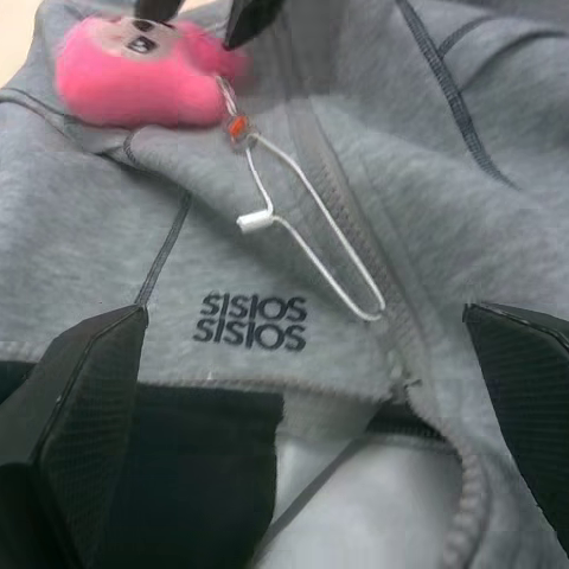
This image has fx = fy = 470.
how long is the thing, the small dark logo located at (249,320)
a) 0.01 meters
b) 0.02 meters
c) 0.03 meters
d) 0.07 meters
c)
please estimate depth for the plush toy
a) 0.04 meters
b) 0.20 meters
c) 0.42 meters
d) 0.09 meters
b)
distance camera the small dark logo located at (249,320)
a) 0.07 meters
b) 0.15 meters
b)
